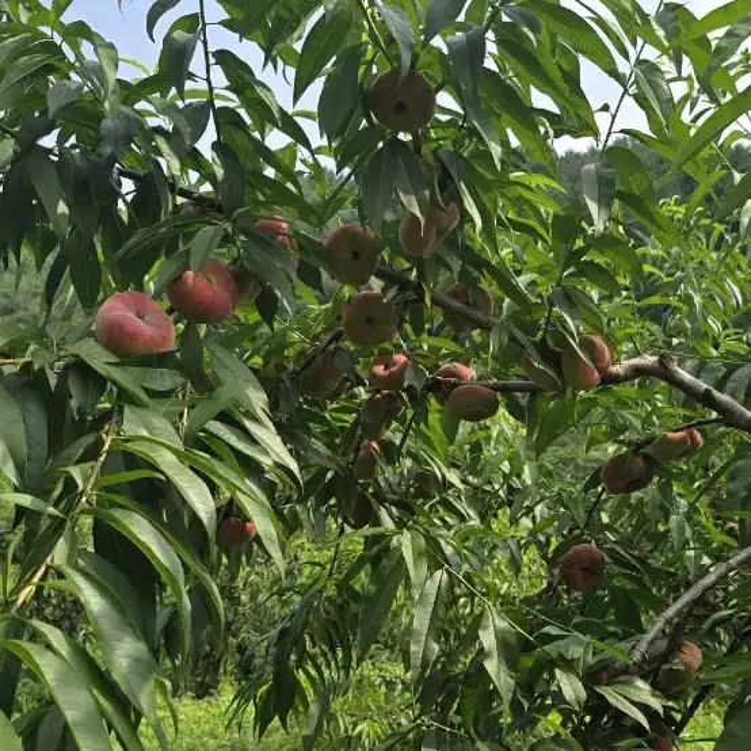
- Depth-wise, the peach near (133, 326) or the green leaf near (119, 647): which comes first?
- The green leaf.
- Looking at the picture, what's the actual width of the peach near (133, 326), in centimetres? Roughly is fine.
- About 6 cm.
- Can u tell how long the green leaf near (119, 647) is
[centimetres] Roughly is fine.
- About 13 cm.
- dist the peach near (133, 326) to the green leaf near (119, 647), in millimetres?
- About 521 mm.
